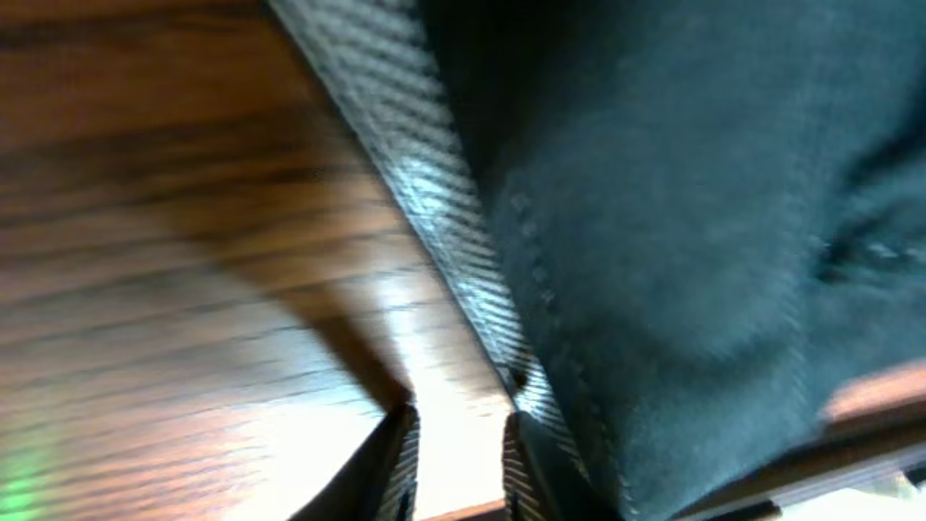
In image space, the end effector points at the striped waistband at (x=433, y=217) after moving up.
